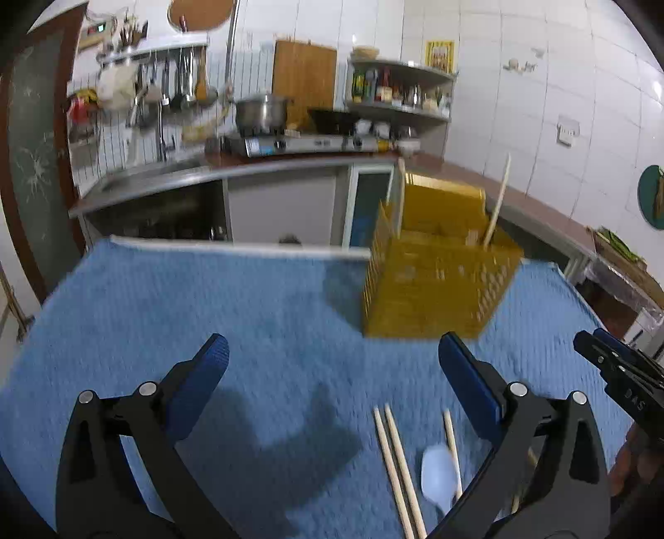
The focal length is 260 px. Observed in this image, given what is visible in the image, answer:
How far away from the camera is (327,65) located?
1.30 metres

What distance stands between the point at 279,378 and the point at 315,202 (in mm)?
1077

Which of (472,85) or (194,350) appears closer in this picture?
(194,350)

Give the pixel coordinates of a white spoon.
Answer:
[438,476]

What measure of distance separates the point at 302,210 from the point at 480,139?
49.83 inches

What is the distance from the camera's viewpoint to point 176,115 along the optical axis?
3.203 ft

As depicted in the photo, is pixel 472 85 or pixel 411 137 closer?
pixel 472 85

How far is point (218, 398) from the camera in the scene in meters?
0.19

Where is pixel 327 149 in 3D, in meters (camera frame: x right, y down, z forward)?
(-0.021, -0.530, 1.102)

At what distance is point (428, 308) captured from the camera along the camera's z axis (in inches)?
9.87

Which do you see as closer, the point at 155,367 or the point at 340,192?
the point at 155,367

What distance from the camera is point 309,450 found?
16.8cm

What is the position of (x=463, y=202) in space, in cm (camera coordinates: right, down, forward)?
(15.2, -7.2, 26.2)

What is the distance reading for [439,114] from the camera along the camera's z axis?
1.39 meters

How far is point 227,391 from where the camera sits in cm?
20.2

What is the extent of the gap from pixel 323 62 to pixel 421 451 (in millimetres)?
1834

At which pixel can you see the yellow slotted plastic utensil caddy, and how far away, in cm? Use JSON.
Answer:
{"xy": [435, 286], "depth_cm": 23.5}

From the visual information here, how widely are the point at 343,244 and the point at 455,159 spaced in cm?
103.3

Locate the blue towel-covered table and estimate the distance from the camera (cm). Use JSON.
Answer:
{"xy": [207, 315], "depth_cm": 27.6}

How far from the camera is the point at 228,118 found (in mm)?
1174
